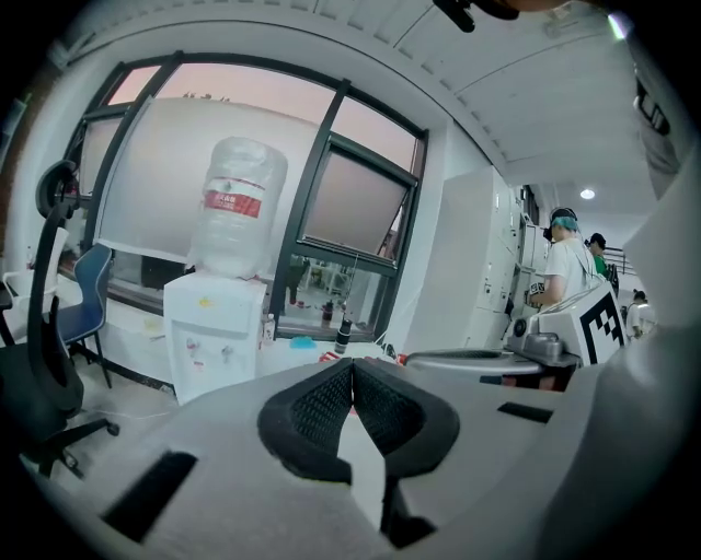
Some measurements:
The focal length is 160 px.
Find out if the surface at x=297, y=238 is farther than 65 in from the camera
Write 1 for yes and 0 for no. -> 0
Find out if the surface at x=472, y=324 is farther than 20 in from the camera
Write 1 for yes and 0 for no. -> 1
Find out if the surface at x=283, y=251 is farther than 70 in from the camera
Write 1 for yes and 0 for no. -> 0
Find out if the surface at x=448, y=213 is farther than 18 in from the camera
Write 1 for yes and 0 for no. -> 1
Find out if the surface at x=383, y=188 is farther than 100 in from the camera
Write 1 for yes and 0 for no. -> 0
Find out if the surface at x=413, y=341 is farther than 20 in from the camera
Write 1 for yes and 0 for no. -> 1
